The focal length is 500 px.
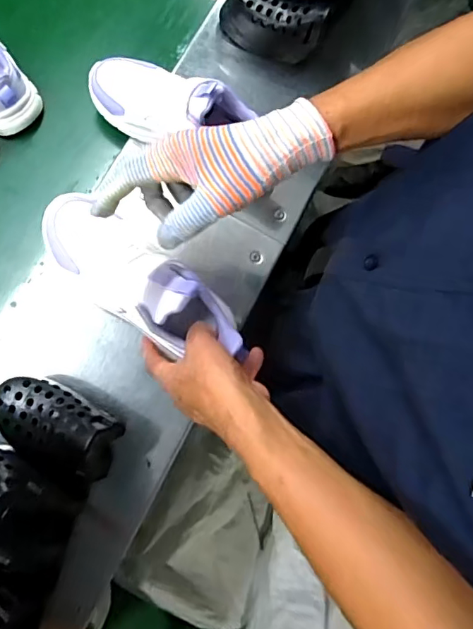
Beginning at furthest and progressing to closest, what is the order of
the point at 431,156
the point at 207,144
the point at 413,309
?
the point at 431,156 → the point at 207,144 → the point at 413,309

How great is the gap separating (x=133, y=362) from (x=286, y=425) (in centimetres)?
22.5

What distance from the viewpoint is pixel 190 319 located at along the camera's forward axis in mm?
519

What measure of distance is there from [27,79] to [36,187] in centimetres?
14.6

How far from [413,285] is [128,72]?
422 millimetres

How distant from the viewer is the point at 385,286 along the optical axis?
356 mm

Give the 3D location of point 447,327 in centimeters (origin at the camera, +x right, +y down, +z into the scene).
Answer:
(10.8, 0.2, 30.0)

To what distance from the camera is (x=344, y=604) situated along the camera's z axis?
14.67 inches

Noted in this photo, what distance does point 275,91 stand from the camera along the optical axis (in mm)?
633

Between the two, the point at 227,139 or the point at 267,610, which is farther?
the point at 267,610

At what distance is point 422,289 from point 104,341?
1.227 ft

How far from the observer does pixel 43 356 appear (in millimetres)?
580

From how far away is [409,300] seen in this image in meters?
0.332

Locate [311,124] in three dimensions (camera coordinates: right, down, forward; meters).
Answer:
(0.054, -0.140, 0.359)

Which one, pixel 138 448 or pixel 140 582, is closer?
pixel 138 448

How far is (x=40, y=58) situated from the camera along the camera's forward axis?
591 mm

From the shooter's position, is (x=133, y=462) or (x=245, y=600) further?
(x=245, y=600)

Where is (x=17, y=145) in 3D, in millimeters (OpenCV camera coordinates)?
(-293, -225, 600)

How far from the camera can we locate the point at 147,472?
0.596 meters

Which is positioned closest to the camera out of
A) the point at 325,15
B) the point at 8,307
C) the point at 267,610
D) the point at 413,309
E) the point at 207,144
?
the point at 413,309

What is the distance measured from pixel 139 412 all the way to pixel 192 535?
0.641 metres

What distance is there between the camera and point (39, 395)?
490mm

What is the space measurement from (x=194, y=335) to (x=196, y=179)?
15.7cm
